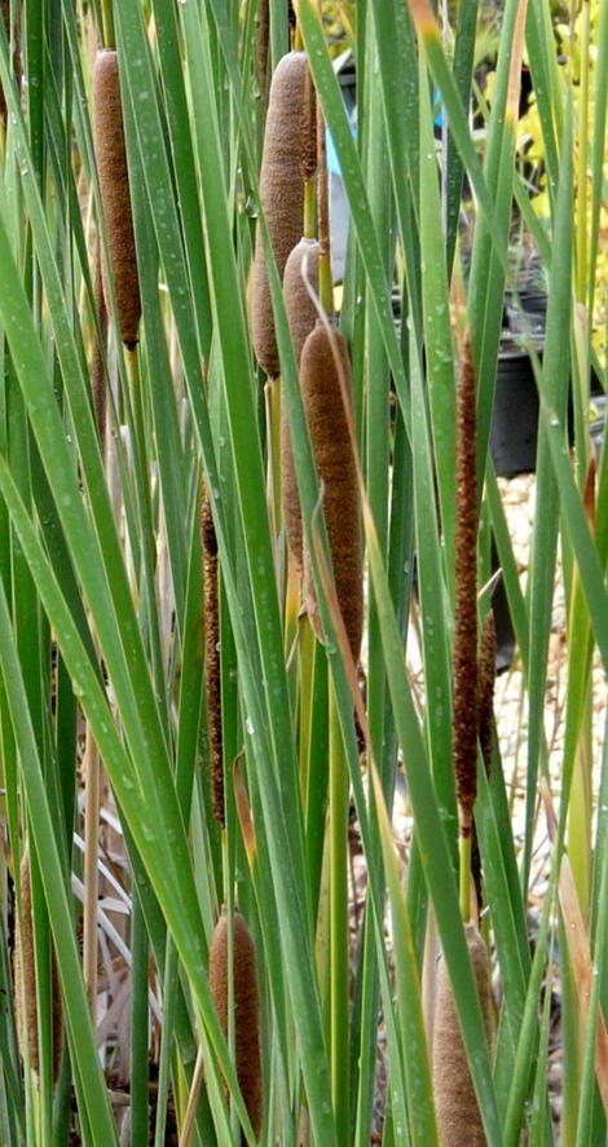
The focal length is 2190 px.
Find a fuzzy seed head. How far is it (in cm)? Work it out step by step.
Location: (334, 477)
Edge pixels: (318, 322), (355, 661)
Apparent span = sqrt((355 - 318)^2 + (661 - 322)^2) = 341 px
Real span ≈ 13.4 cm
Distance from the camera = focal length * real span / apparent span = 2190 * 13.4 / 341 = 86.1 cm
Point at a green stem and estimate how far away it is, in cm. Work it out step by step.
Location: (465, 876)
Edge pixels: (465, 922), (466, 834)
Apparent span = sqrt((466 - 465)^2 + (922 - 834)^2) = 88 px
Real span ≈ 3.4 cm
Distance from the camera = focal length * real span / apparent span = 2190 * 3.4 / 88 = 84.6 cm
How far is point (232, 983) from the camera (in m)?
1.017
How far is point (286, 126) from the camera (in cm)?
93.2
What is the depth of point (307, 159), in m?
0.924
